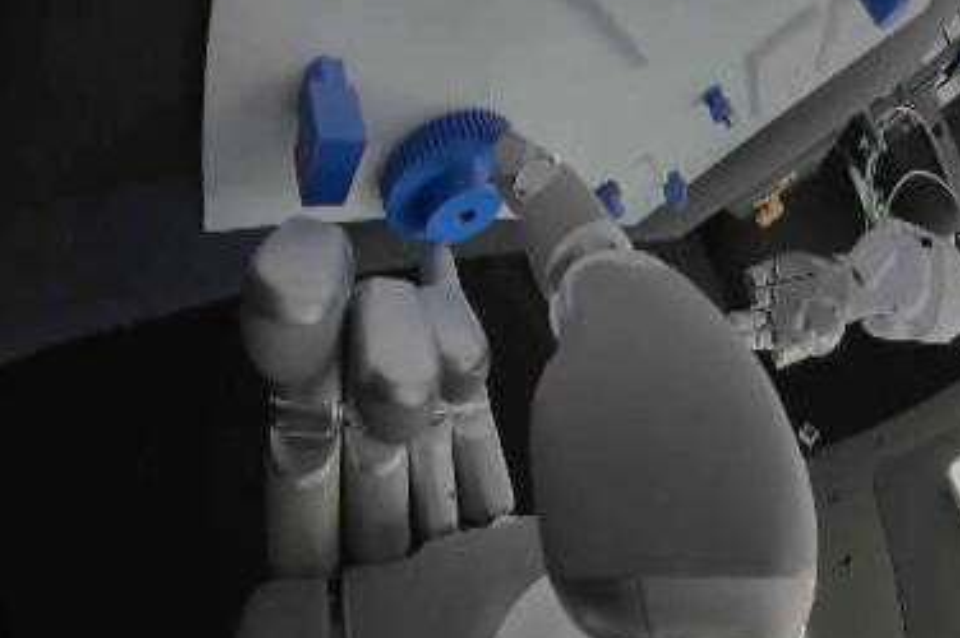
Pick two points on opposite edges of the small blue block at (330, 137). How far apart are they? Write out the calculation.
True span ≈ 3.2 cm
Opposite edges: (330, 57), (330, 207)
Apparent span = 207 - 57 = 150 px
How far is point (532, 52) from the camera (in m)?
0.104
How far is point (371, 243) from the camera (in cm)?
18.3
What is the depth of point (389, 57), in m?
0.082
